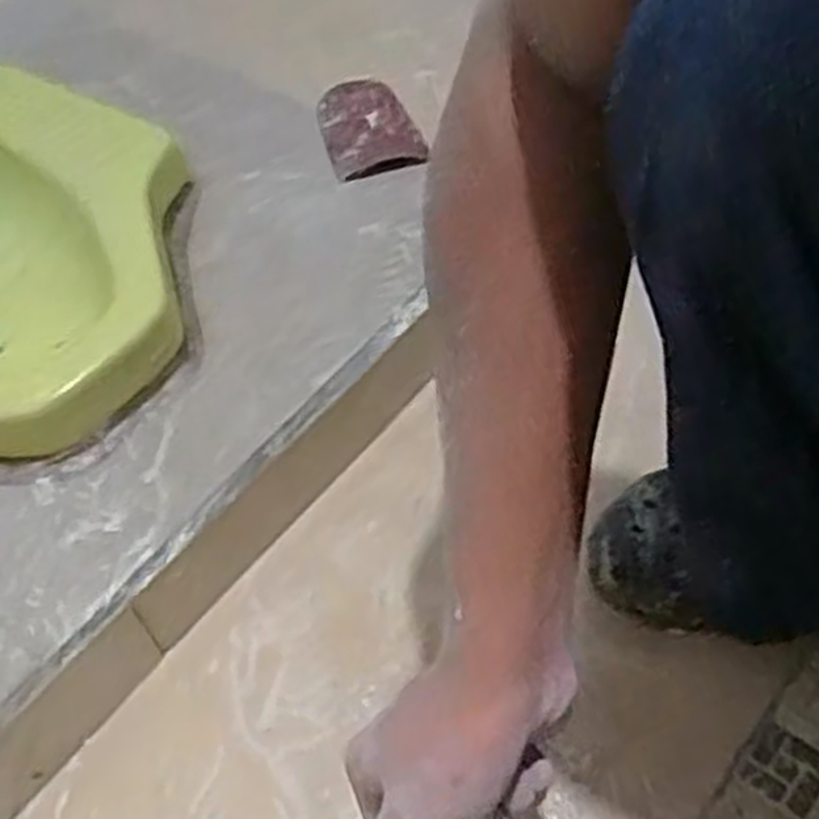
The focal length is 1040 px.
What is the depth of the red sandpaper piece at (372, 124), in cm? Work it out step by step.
Edges: (327, 155), (420, 129)
Real size: about 7.7 cm
Size in pixels = sqrt((420 - 327)^2 + (155 - 129)^2) = 97 px
Depth = focal length * real size / size in pixels = 1040 * 7.7 / 97 = 82.6 cm
